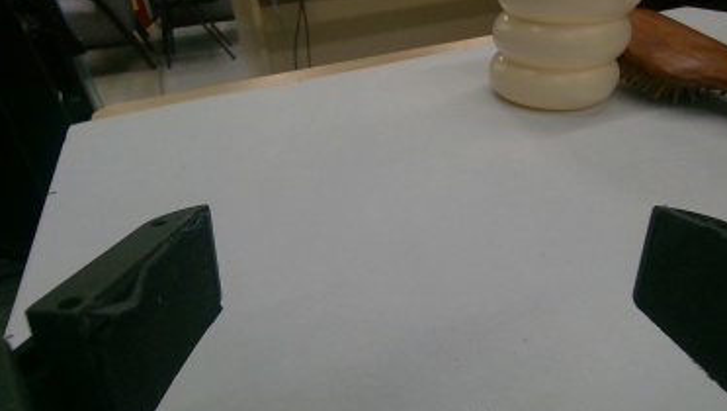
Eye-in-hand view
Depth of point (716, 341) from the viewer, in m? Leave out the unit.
0.072
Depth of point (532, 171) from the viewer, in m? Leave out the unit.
0.261
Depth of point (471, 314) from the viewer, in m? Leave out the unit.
0.172
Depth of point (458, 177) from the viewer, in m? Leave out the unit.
0.260
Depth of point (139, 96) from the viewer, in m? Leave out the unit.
2.574
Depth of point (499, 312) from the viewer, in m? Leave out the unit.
0.171
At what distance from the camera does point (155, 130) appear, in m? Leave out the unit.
0.350
